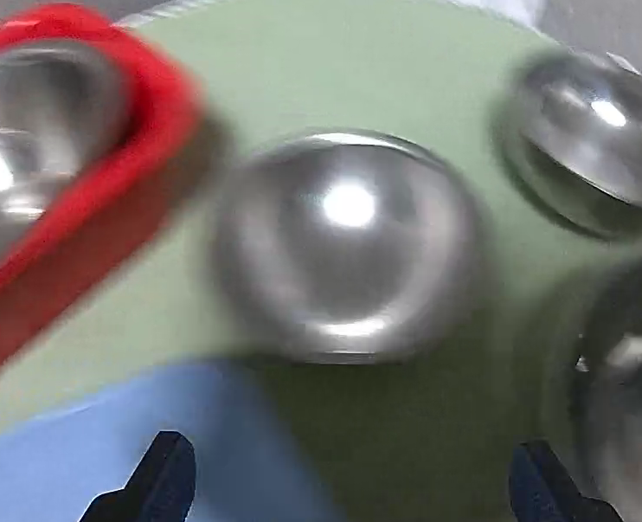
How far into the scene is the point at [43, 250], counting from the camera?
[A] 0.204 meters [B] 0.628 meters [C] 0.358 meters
A
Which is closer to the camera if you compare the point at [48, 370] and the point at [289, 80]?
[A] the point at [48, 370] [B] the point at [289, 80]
A
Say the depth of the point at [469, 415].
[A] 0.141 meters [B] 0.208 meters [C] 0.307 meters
B
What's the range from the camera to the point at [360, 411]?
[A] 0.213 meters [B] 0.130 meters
A
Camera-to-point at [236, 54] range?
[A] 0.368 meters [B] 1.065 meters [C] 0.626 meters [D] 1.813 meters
A
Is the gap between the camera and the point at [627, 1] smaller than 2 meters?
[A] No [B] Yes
B
